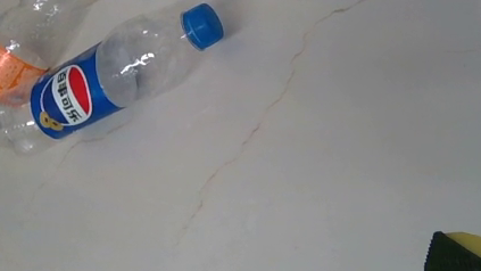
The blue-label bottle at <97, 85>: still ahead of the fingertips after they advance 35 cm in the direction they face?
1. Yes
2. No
2. No
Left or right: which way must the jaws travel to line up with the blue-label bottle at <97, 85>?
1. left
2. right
1. left
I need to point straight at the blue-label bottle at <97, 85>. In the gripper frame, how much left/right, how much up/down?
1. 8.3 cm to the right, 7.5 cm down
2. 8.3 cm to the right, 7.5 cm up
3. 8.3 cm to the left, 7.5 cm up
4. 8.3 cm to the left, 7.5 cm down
4. 8.3 cm to the left, 7.5 cm down
